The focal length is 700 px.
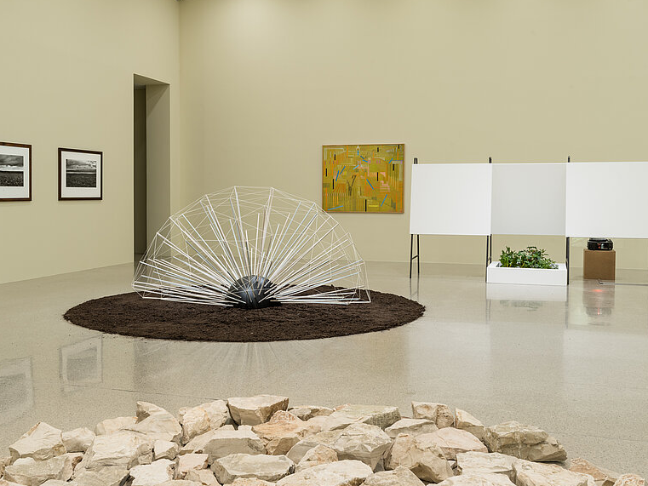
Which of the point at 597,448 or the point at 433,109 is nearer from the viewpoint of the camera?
the point at 597,448

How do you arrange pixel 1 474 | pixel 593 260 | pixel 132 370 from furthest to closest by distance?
pixel 593 260
pixel 132 370
pixel 1 474

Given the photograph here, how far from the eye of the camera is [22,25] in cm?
741

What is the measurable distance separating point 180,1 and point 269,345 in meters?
7.96

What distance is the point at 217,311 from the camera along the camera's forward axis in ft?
17.0

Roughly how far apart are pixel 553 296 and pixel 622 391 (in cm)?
325

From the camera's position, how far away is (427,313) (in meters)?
5.37

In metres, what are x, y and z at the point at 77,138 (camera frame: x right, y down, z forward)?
(-2.97, -1.26, 8.36)

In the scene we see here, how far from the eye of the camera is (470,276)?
8.02 metres

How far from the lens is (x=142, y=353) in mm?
3929

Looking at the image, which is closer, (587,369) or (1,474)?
(1,474)

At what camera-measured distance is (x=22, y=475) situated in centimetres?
204

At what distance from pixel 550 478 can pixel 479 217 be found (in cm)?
571

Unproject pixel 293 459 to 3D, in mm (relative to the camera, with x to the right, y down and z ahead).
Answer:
(-101, 709, 2298)

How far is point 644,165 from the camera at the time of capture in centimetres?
726

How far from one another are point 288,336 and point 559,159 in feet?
19.8

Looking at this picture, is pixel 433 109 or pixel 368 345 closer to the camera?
pixel 368 345

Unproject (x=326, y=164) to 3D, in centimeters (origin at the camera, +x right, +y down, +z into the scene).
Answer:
(4, -111, 995)

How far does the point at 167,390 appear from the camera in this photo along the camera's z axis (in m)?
3.20

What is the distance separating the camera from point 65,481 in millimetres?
2080

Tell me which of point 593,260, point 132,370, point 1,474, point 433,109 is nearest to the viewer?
point 1,474

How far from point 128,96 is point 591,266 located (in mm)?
6208

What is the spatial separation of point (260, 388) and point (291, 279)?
2.36 m
